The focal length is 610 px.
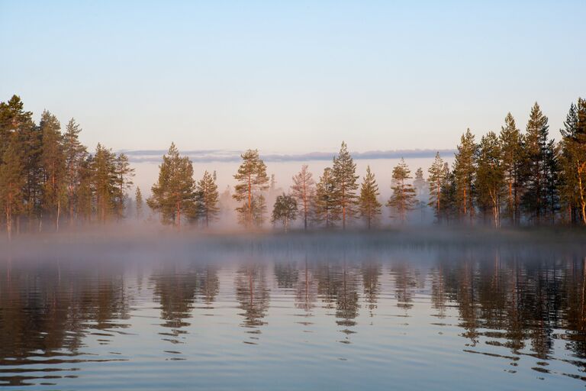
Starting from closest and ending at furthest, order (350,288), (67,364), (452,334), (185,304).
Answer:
1. (67,364)
2. (452,334)
3. (185,304)
4. (350,288)

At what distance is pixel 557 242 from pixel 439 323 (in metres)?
61.7

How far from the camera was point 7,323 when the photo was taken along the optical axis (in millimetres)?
19266

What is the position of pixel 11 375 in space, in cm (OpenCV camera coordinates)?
(-571, 365, 1234)

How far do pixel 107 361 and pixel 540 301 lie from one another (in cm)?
1798

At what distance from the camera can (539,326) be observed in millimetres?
18547

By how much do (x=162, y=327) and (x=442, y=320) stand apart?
29.6 ft

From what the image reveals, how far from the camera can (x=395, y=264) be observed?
4781 cm

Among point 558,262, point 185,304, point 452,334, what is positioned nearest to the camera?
point 452,334

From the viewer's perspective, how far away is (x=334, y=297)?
26.7 m

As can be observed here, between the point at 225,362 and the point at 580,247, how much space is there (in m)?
64.4

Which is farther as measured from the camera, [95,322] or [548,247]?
[548,247]

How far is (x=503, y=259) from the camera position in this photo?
5438 centimetres

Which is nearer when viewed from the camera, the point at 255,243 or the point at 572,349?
the point at 572,349

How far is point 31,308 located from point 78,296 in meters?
4.01

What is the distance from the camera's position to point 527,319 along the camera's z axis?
1994 cm

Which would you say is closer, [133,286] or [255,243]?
[133,286]

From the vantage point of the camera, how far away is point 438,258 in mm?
56344

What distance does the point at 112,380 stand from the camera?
39.9 ft

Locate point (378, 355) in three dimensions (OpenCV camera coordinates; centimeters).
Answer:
(204, 384, 1458)

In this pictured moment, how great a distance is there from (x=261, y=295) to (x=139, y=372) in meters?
14.8

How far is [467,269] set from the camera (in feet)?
140

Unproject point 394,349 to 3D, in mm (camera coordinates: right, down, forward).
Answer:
(2572, 3883, 15328)
